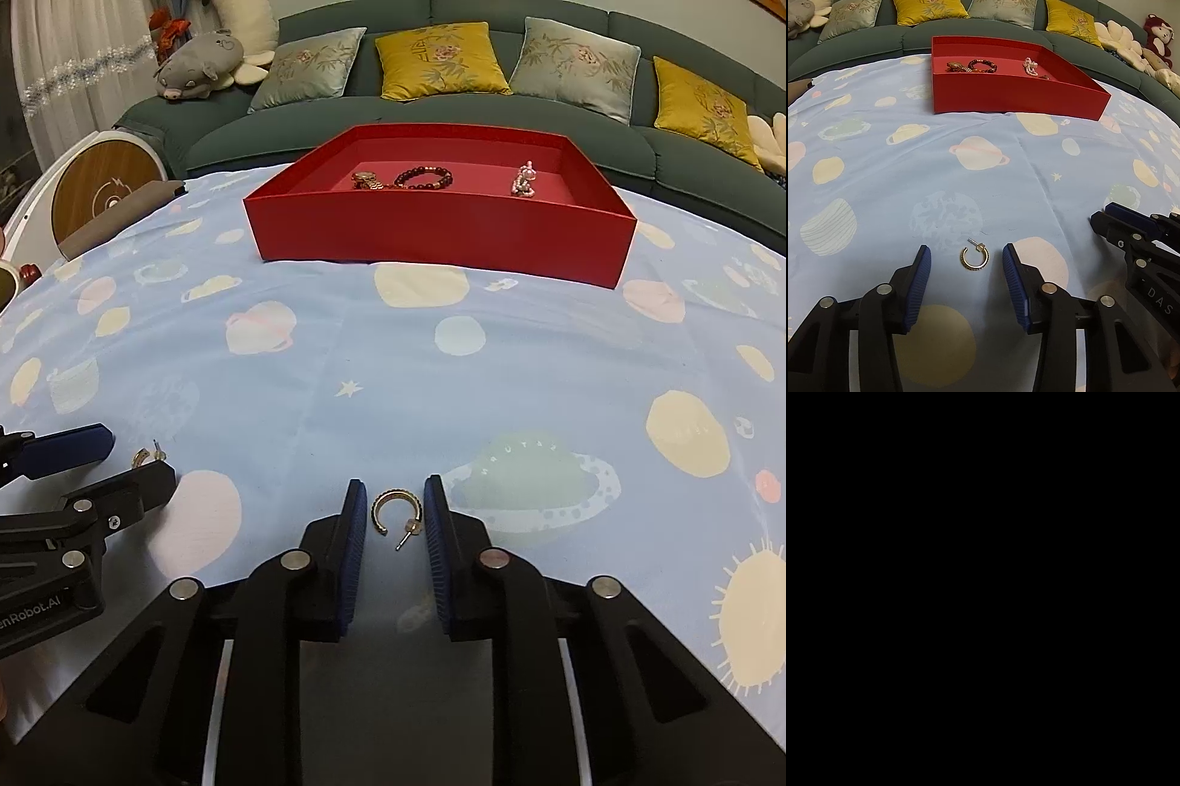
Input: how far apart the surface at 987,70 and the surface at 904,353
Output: 37.2 cm
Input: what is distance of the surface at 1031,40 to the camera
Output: 73.4 cm
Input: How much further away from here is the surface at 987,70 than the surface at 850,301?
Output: 22.8 cm
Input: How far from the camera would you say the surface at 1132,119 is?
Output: 30.8 cm
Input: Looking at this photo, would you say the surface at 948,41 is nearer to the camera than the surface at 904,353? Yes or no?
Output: No
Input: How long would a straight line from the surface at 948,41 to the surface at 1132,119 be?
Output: 39.9 cm
